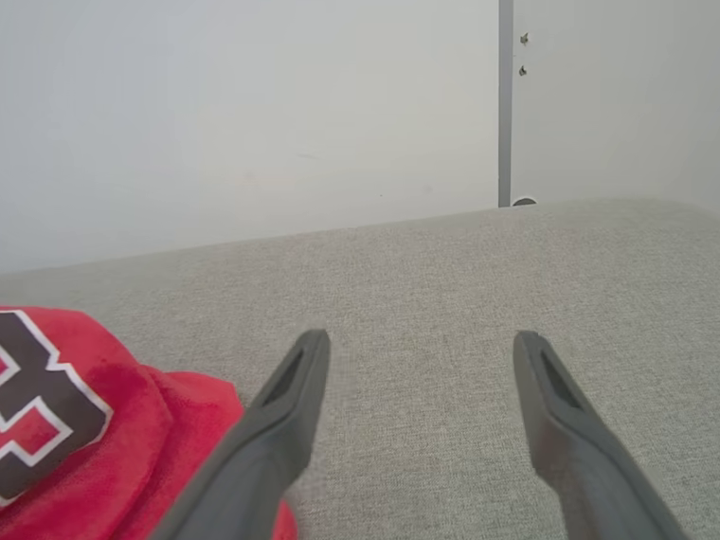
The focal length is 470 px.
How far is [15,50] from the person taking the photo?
0.535 meters

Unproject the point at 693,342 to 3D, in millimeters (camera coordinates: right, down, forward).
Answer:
(188, 42, 247)

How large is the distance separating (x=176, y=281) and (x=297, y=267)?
93 millimetres

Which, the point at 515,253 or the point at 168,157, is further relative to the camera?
the point at 168,157

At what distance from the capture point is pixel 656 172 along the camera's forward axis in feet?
2.168

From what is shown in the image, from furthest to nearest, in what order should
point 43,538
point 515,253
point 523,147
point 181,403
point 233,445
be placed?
point 523,147 → point 515,253 → point 181,403 → point 43,538 → point 233,445

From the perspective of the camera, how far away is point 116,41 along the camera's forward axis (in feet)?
1.746

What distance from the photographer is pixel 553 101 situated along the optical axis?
61.9 centimetres

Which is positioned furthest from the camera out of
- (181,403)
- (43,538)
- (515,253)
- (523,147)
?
(523,147)

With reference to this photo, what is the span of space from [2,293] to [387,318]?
1.123 feet

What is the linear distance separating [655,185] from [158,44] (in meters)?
0.690

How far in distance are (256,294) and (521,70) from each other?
18.73 inches

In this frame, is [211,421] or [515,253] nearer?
[211,421]

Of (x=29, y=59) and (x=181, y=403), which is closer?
(x=181, y=403)

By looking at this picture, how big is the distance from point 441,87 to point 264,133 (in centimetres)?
22.0

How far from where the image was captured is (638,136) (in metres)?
0.635

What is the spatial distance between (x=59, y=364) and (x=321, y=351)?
132 mm

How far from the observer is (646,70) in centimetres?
58.9

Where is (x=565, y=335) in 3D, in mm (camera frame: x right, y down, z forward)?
(119, 39, 264)

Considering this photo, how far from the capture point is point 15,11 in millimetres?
515

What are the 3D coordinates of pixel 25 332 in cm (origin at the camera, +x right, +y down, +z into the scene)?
(-12.4, 2.3, 18.9)

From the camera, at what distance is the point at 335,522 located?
196 mm

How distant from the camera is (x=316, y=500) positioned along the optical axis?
0.672 feet
